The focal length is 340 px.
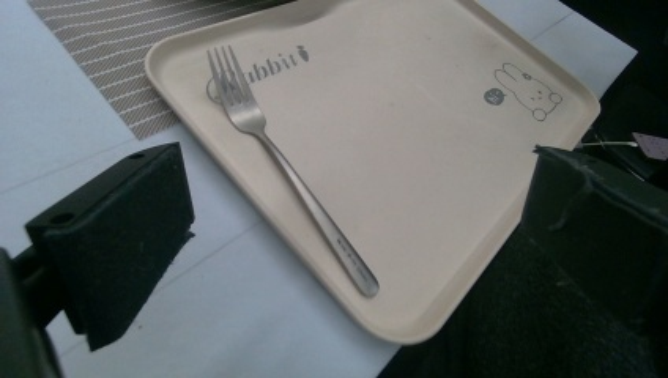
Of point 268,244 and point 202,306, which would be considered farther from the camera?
point 268,244

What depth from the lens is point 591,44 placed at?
1.538 ft

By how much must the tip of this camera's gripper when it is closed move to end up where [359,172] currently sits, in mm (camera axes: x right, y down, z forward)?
(14, -7, 137)

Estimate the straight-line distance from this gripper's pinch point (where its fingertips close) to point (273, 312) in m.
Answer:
0.109

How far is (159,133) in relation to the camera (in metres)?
0.221

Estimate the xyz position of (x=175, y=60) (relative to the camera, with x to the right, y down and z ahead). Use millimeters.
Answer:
(-118, -96, 252)

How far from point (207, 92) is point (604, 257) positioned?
0.245m

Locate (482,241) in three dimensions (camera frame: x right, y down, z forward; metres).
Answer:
(0.105, 0.037, 0.241)

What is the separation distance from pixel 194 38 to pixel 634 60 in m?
0.584

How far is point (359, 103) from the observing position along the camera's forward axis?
281 millimetres

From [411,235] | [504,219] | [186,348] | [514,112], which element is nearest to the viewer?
[186,348]

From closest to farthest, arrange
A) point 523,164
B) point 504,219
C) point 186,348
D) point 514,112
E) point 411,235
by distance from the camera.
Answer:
point 186,348 < point 411,235 < point 504,219 < point 523,164 < point 514,112

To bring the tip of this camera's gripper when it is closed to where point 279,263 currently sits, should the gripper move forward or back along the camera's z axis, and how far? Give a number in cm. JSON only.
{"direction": "forward", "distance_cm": 8.9}

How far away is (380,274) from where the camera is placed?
20.8cm

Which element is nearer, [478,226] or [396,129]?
[478,226]

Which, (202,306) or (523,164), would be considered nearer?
(202,306)

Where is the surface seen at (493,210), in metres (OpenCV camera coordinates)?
(0.122, 0.016, 0.260)

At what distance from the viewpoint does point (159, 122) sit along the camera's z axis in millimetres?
226

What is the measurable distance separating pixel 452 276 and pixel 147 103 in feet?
0.767

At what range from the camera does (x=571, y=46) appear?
44.9 centimetres

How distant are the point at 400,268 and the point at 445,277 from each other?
3.1cm

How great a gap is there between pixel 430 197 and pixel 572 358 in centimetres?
13.3

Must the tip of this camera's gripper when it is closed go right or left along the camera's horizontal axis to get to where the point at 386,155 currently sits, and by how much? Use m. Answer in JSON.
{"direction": "right", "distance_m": 0.035}

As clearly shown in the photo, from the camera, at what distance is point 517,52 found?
39.7 centimetres

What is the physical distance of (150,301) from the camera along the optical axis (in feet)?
0.555

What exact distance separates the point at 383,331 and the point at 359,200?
3.29 inches

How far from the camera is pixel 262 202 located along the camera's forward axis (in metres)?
0.208
